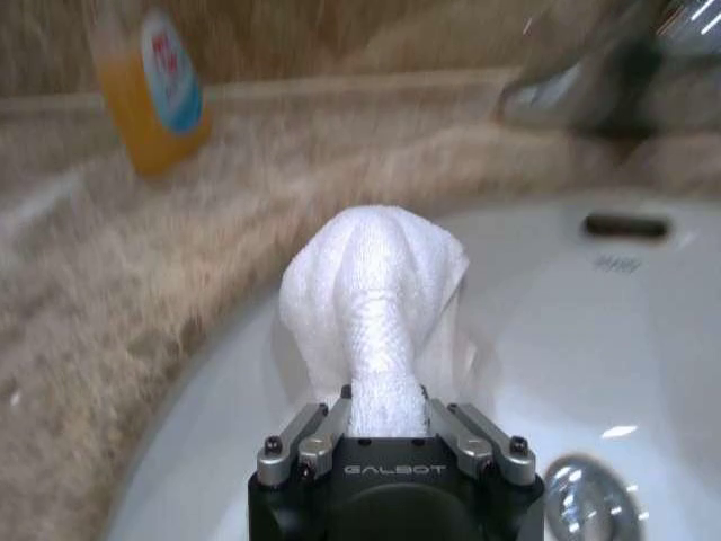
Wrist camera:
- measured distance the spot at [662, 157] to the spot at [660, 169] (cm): 0.5
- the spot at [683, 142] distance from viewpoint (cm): 20.9
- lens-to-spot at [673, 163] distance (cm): 21.0
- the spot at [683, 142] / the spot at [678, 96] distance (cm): 2.1
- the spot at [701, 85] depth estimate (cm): 19.7
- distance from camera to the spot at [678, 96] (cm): 20.1
